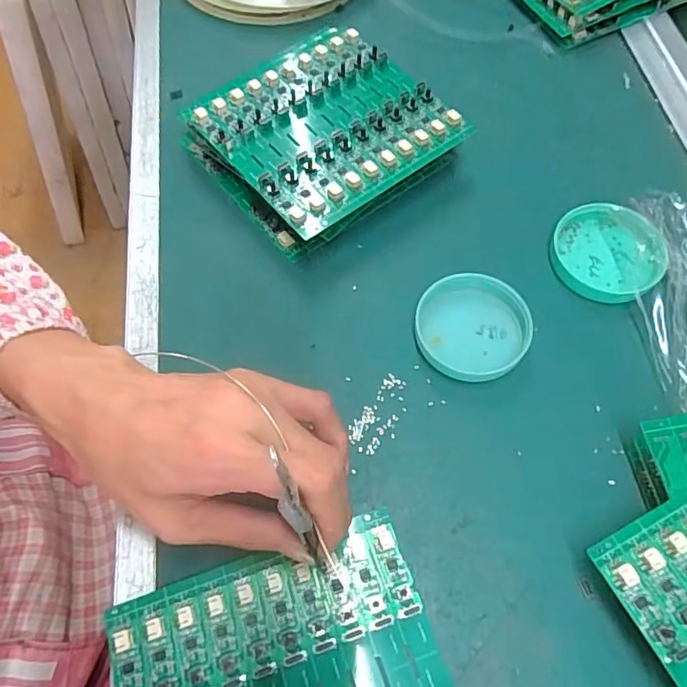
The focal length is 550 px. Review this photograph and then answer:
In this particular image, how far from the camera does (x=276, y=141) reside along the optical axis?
35.7cm

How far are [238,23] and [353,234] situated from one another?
24.1cm

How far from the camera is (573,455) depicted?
292 millimetres

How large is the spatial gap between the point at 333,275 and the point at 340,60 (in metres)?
0.158

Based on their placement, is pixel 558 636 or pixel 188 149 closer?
pixel 558 636

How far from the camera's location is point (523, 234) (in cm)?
35.1

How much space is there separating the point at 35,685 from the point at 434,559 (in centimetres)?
25.3

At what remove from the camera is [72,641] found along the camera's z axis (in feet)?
1.132

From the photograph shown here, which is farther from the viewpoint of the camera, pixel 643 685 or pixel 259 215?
pixel 259 215

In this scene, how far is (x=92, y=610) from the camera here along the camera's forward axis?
0.366m

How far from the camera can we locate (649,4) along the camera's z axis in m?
0.444

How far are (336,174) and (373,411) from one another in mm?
147

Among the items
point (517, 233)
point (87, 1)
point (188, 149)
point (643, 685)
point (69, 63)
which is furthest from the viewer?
point (69, 63)

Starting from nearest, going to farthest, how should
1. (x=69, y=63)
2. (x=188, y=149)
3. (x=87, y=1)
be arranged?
(x=188, y=149) → (x=87, y=1) → (x=69, y=63)

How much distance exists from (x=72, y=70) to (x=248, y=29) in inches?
27.51

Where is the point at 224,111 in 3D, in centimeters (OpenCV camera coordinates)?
(-7.8, -15.2, 36.3)

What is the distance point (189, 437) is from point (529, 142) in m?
0.316

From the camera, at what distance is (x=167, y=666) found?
0.246m

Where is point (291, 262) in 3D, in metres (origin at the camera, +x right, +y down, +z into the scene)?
(-0.033, -0.051, 0.350)

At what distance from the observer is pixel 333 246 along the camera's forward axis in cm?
35.3

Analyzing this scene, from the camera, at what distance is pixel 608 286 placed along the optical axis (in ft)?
1.098

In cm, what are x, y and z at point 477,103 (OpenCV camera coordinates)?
(10.0, -18.0, 41.5)
